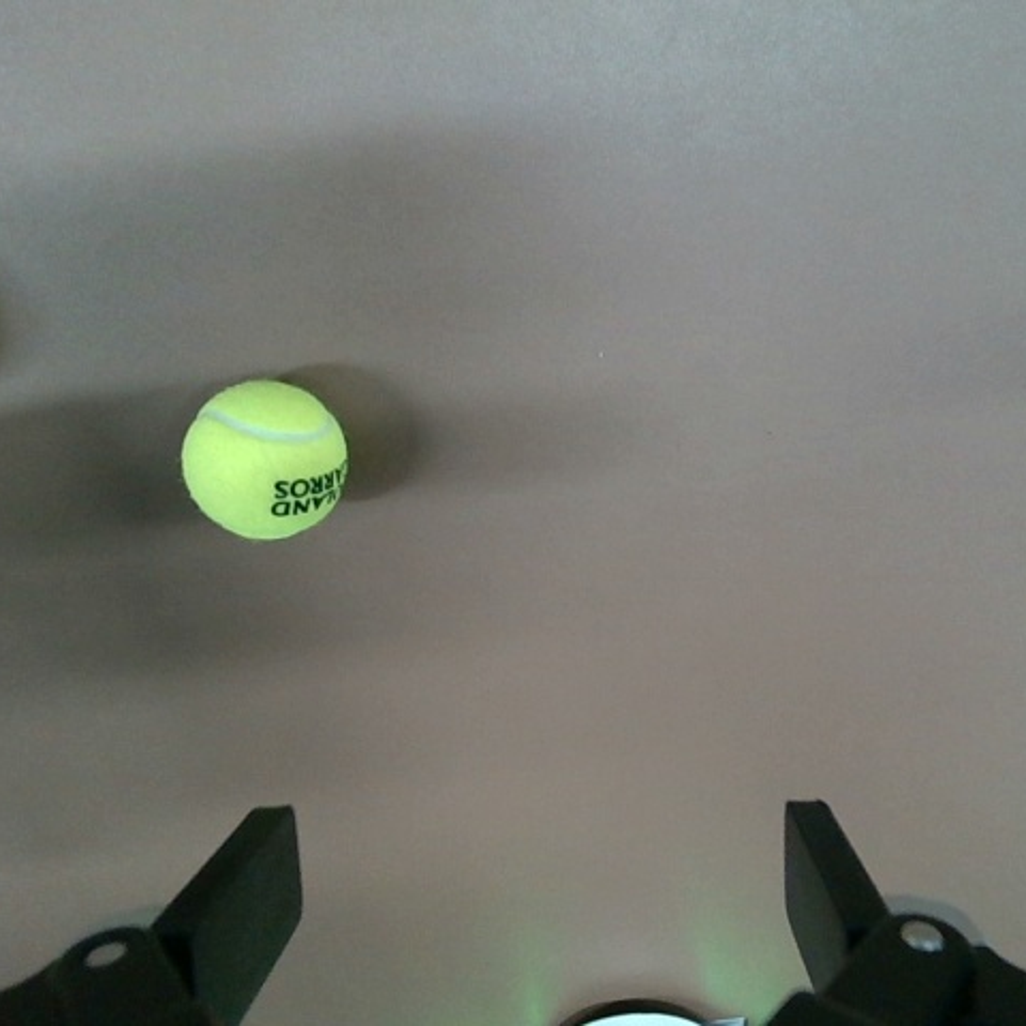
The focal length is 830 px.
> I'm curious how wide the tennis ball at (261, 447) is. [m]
0.065
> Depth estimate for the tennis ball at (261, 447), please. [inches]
13.3
